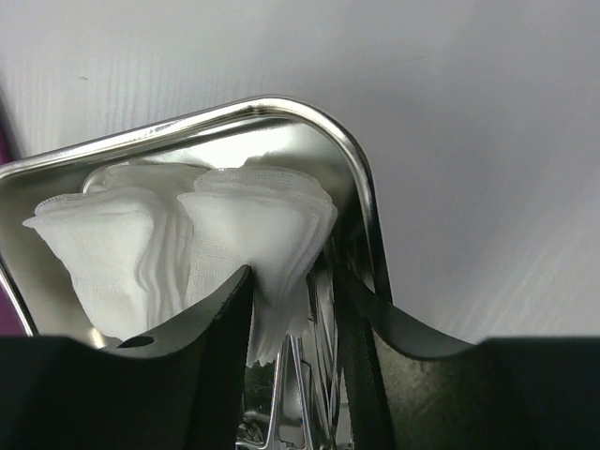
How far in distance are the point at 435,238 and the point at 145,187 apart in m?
0.114

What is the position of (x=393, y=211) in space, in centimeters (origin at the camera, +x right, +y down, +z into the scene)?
(3.8, -0.5, 14.3)

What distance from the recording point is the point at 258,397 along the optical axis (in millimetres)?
180

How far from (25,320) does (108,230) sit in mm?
70

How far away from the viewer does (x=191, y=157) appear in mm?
147

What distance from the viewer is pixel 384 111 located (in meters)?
0.132

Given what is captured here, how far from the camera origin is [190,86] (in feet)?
0.485

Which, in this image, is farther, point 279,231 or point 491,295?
point 491,295

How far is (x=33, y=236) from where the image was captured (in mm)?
153

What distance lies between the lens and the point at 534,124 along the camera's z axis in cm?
12.1

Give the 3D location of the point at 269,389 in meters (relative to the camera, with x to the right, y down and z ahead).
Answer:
(-0.013, 0.081, 0.176)

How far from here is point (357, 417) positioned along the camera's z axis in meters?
0.097

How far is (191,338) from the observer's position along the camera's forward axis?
75 mm

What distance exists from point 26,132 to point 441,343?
20.4 centimetres

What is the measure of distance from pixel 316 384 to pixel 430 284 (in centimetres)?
7.0
